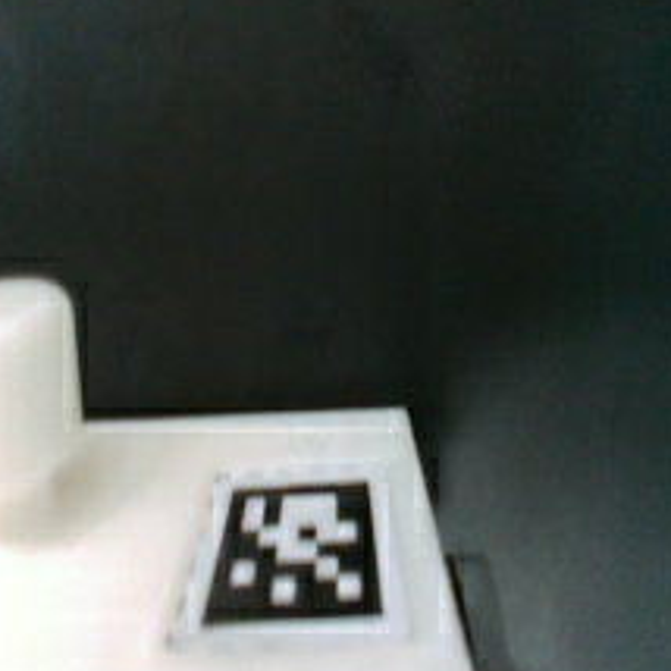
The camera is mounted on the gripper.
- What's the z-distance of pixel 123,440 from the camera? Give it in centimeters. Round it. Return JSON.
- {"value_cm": 9}
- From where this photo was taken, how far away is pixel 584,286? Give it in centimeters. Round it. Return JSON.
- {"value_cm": 9}
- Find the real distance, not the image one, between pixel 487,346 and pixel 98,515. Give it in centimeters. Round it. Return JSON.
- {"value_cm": 7}
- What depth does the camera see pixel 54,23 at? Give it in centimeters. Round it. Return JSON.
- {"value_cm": 8}
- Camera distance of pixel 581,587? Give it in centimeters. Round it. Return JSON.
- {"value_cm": 10}
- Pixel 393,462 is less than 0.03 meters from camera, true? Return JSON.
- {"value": false}
